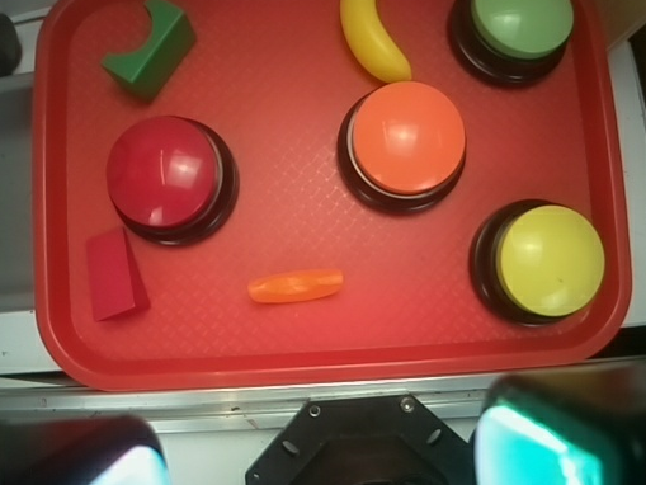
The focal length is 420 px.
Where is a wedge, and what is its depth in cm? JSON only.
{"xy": [118, 278], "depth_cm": 26.8}
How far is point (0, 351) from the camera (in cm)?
28.1
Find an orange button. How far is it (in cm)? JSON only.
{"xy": [404, 140], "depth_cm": 25.3}
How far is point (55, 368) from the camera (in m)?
0.281
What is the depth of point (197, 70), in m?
0.286
